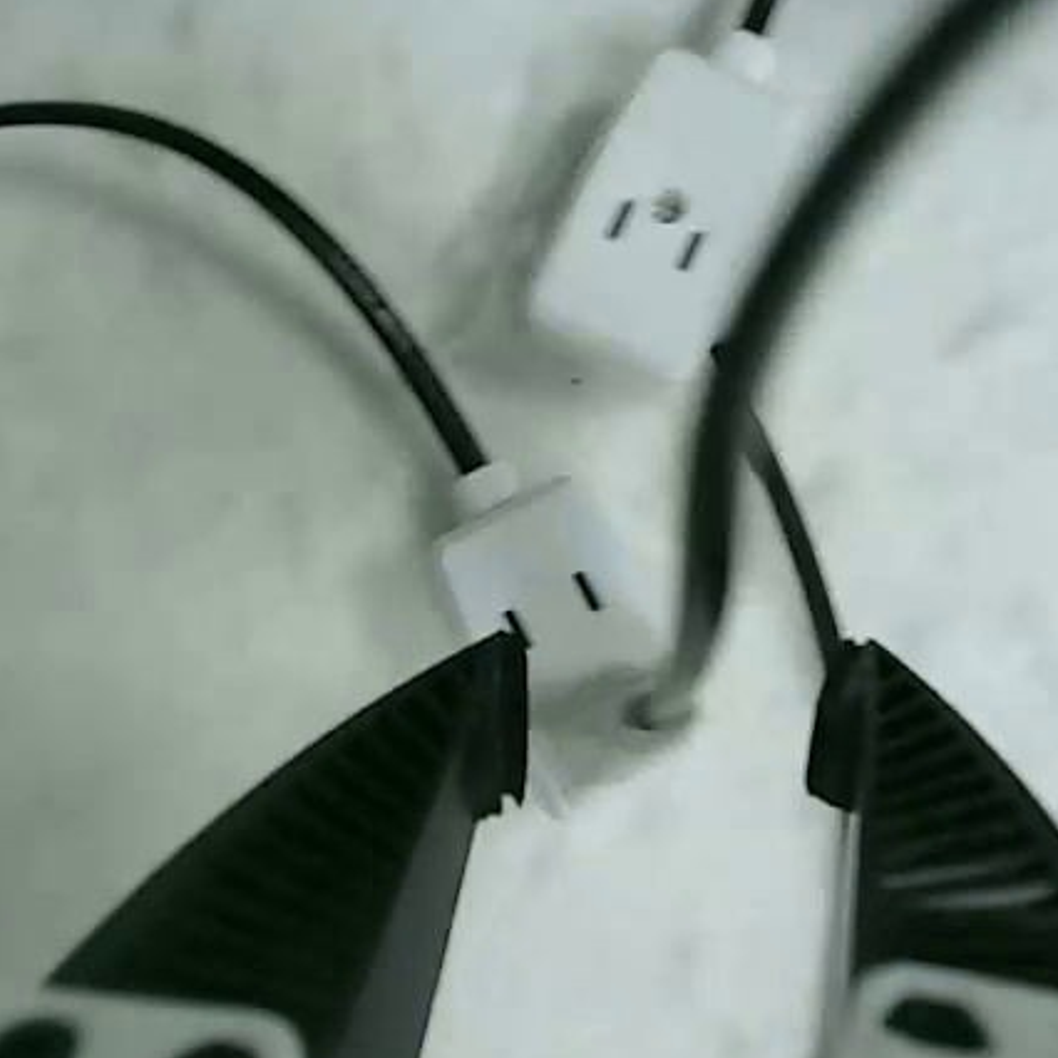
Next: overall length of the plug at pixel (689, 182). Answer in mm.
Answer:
62 mm.
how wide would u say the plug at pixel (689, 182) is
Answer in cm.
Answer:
3.3 cm.
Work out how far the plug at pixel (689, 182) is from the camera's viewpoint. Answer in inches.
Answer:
7.7 in.
